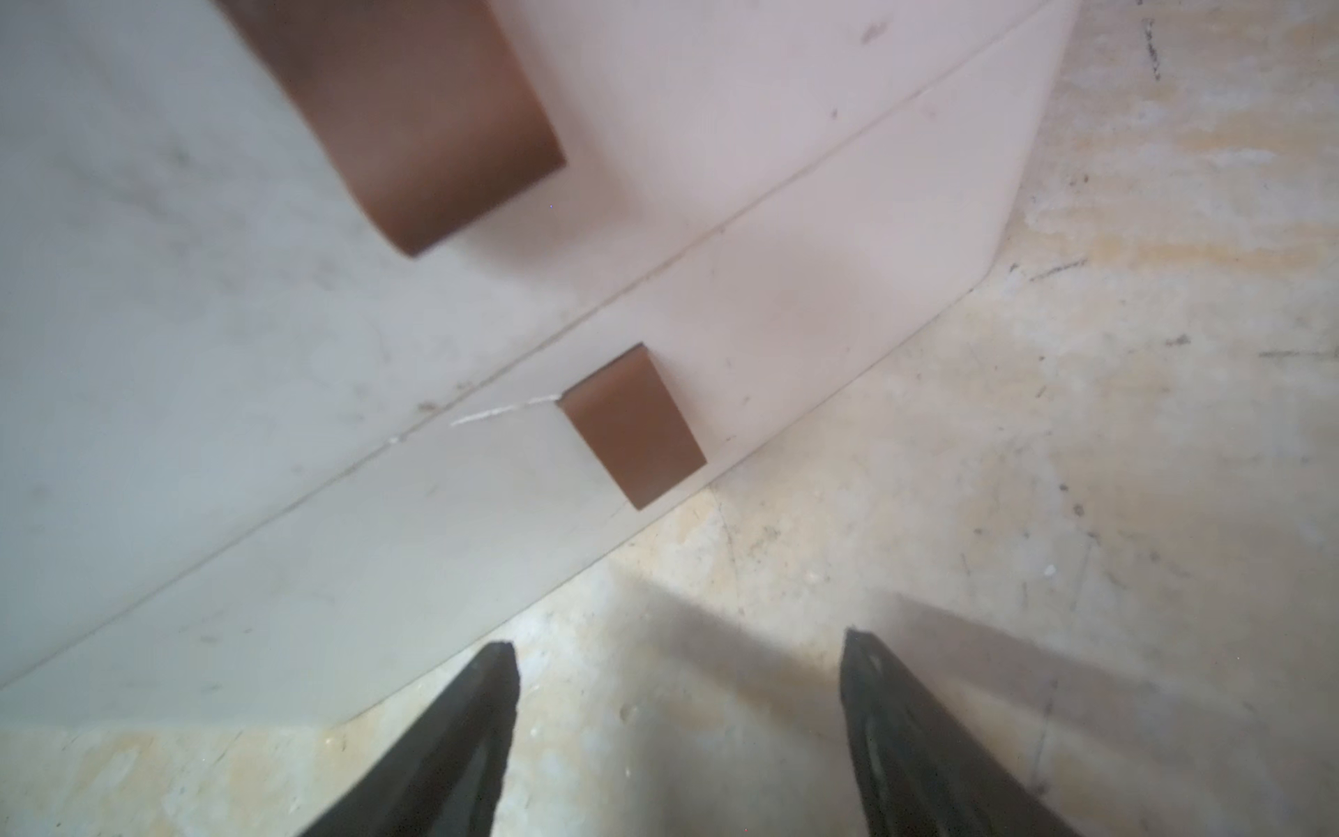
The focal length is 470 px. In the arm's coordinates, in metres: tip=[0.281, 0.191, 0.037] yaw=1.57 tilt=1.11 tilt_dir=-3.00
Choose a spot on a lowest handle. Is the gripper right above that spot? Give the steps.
Lowest handle: at (633, 428)
Spot straight below the gripper: (703, 695)
Error right in the image ≈ -0.002 m
Error up in the image ≈ 0.040 m
Image right, in the arm's axes = (cos(yaw), sin(yaw)) = (cos(1.57), sin(1.57)) = (0.001, 1.000)
Image up, in the arm's axes = (-sin(yaw), cos(yaw)) = (-1.000, 0.001)
Move = error right · image right + error up · image up = -0.002 · (0.001, 1.000) + 0.040 · (-1.000, 0.001) = (-0.040, -0.002) m
New position = tip + move = (0.281, 0.191) + (-0.040, -0.002) = (0.241, 0.189) m
Length of the move = √((-0.040)² + (-0.002)²) = 0.040 m
Lined up (within 0.02 m)? 0.040 ≥ 0.02, so no
